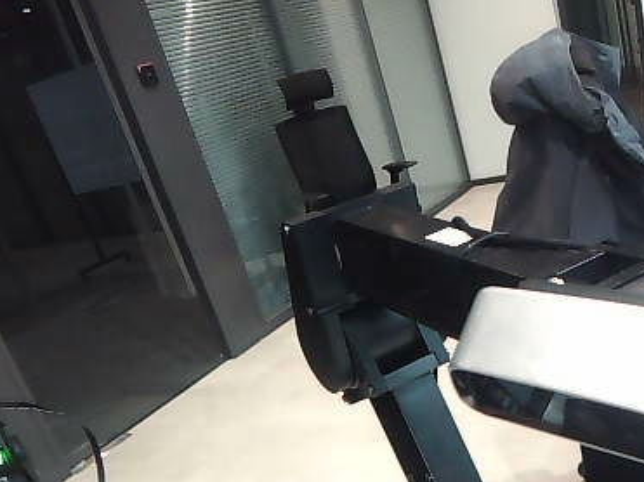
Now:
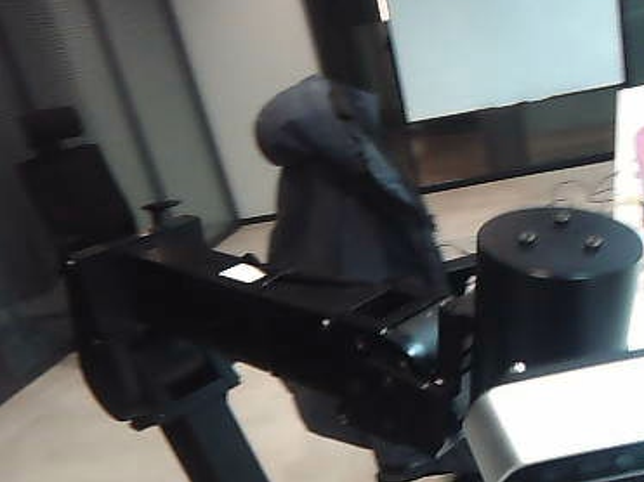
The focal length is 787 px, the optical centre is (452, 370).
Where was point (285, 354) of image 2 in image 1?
moved
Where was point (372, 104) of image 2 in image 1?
[615, 59]
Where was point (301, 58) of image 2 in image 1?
[541, 14]
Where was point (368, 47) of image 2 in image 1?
[612, 2]
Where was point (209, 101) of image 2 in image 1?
[450, 61]
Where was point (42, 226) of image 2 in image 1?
[295, 183]
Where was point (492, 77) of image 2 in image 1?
out of view
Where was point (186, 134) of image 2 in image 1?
[427, 95]
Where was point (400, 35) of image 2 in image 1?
out of view
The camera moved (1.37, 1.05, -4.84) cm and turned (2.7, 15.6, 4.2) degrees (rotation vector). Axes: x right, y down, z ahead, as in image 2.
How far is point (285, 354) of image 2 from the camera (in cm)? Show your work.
Match in image 1: it moved, so can't triangulate
Estimated depth: about 42.5 cm
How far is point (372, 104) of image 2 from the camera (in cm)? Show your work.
Match in image 1: (615, 59)
Lens distortion: small
Corrected for the turn = (615, 59) rotated by (-2.7, -15.6, -4.2) degrees = (377, 103)
Disparity in x = 377 - 372 = 5 px, too small to triangulate
Estimated depth: about 170.2 cm
